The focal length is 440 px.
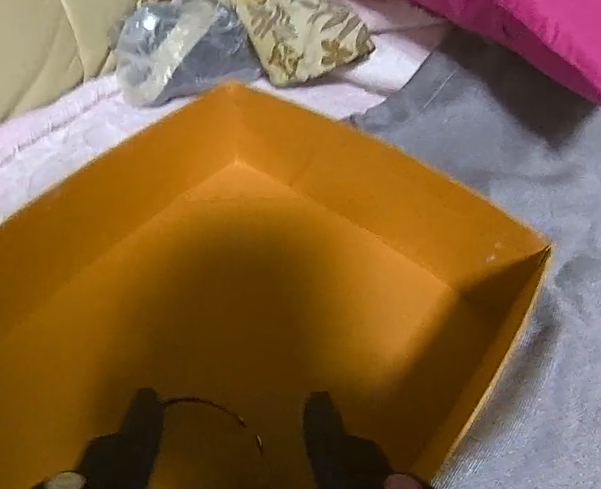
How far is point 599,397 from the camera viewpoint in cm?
19.1

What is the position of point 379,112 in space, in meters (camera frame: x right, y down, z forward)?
(0.067, -0.108, 0.348)

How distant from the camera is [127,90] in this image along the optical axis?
0.369 meters

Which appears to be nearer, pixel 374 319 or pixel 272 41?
pixel 374 319

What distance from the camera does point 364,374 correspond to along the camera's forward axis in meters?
0.191

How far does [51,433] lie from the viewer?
16.0 centimetres

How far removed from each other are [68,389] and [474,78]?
1.288 feet

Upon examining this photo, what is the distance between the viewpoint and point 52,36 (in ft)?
1.134

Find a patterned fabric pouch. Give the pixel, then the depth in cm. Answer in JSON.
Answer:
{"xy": [284, 11], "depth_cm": 38.4}

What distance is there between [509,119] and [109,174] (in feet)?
1.051

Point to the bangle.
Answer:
(221, 410)

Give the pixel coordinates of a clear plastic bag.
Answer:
(164, 46)

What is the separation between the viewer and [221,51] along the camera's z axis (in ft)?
1.237

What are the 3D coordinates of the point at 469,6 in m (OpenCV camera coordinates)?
(0.135, -0.181, 0.284)

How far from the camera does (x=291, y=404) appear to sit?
0.588 ft

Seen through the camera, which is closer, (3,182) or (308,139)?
(308,139)

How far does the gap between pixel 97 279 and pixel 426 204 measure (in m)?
0.176

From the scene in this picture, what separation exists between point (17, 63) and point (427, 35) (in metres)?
0.391

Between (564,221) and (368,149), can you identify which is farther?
(564,221)

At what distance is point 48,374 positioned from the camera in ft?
0.588
